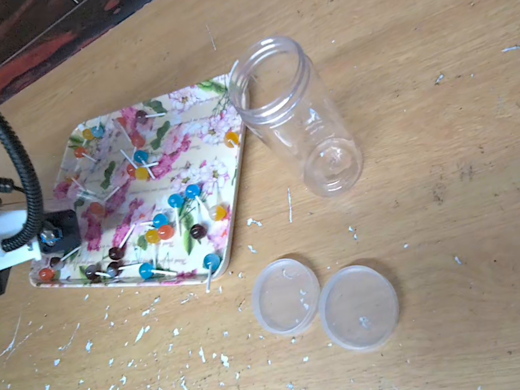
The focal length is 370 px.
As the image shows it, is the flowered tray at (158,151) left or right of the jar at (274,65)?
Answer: left
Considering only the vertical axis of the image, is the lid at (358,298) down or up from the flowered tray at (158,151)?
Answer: down
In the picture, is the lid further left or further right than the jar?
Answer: right
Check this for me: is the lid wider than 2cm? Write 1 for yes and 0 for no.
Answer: 1
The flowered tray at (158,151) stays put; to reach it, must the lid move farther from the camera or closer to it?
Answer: farther
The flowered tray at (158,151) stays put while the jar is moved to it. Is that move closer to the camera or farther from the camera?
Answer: farther
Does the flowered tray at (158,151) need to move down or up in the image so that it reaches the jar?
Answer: up
